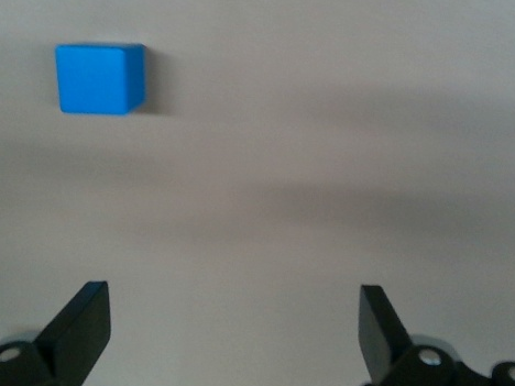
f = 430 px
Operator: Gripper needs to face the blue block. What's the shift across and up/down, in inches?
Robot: left 4.1, up 3.5
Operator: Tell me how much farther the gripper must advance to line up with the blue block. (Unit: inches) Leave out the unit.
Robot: 5.9
